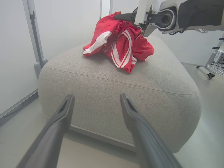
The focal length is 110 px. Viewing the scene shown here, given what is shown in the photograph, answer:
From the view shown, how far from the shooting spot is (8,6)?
1.404 ft

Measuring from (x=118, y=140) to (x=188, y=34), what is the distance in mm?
1444

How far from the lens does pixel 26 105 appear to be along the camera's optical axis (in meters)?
0.649

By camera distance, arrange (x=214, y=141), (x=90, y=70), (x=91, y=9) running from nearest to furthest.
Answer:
(x=90, y=70) → (x=214, y=141) → (x=91, y=9)

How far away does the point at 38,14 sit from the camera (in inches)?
23.28

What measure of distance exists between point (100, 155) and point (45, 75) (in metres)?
0.393

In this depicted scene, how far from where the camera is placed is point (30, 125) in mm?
530

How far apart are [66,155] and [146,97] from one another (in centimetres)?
40.1

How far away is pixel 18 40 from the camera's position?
0.507m

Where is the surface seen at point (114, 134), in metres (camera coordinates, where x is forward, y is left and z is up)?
(0.393, -0.009, -0.176)

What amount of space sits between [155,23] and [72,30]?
86.1 cm

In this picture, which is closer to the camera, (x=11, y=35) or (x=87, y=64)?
(x=87, y=64)

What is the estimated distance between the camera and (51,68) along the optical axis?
0.383 meters

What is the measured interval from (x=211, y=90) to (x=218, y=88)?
4.97 inches

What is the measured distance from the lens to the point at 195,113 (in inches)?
12.58

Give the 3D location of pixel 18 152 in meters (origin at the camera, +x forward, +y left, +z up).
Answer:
(0.411, 0.393, -0.288)

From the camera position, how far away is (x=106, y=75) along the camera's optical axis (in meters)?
0.348

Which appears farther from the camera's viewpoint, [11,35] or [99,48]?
[11,35]

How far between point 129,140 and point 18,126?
0.551 m

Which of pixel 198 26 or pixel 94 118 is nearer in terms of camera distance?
pixel 198 26

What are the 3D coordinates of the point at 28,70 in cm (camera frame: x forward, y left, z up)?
(59.5, 47.1, 8.1)

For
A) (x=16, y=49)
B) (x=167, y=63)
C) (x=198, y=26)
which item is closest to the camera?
(x=198, y=26)

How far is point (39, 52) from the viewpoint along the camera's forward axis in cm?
65.5
